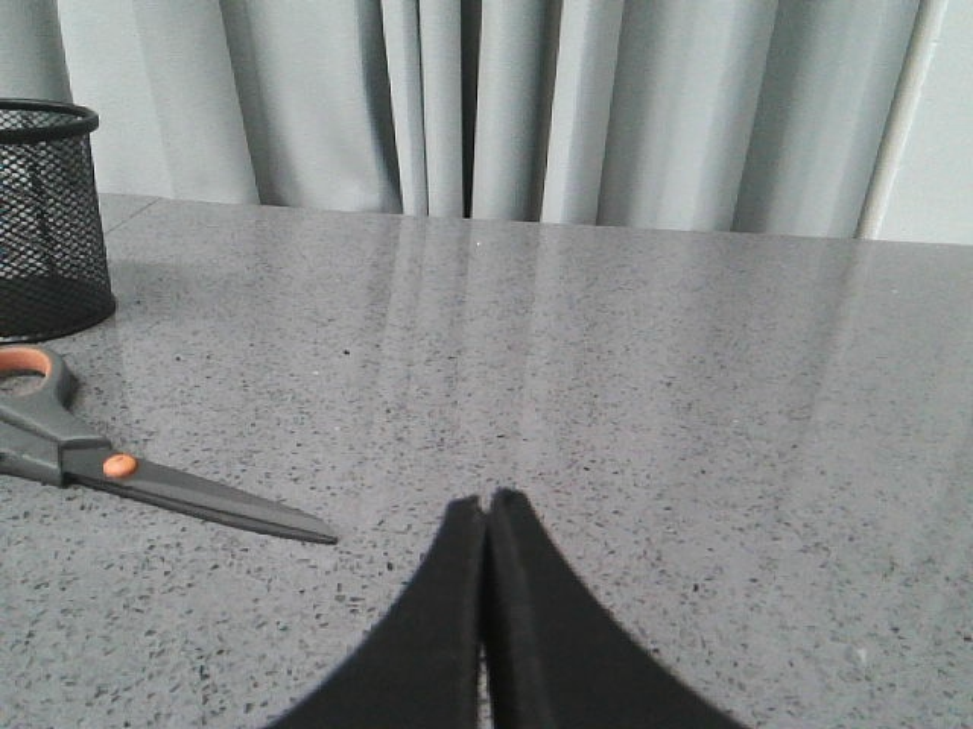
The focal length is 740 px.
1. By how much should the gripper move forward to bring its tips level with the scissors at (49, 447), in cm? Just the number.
13.3
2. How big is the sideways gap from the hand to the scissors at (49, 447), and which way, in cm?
left 15.1
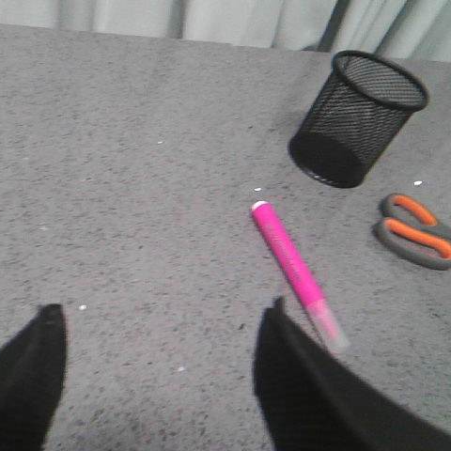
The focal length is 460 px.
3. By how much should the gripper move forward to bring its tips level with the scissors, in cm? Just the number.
28.3
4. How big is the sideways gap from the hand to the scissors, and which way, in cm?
right 23.6
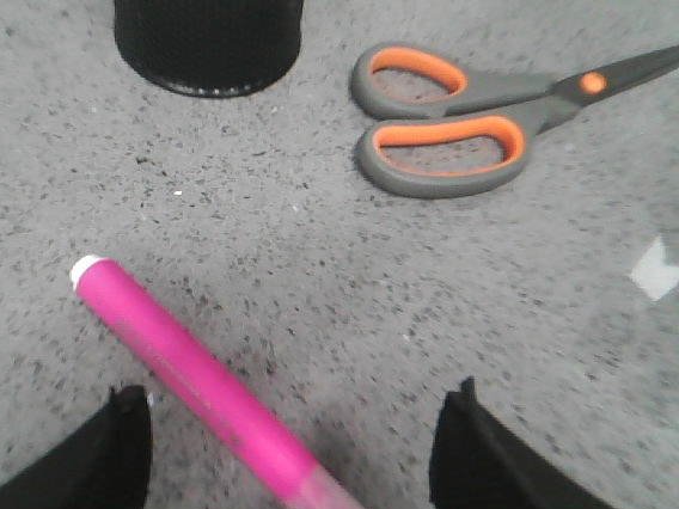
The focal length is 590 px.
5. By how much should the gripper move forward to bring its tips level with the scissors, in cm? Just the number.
15.5
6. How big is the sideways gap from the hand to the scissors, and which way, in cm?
right 9.0
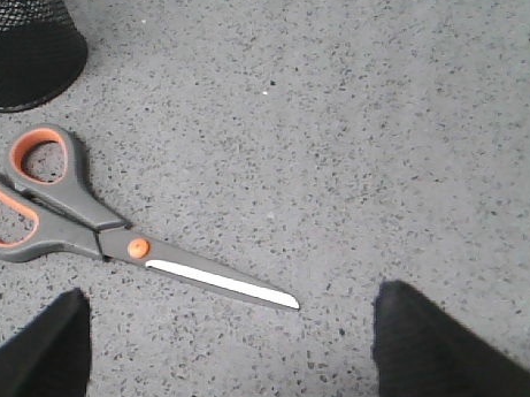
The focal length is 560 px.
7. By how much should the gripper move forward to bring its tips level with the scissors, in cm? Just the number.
15.8
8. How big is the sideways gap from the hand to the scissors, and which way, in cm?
left 8.0
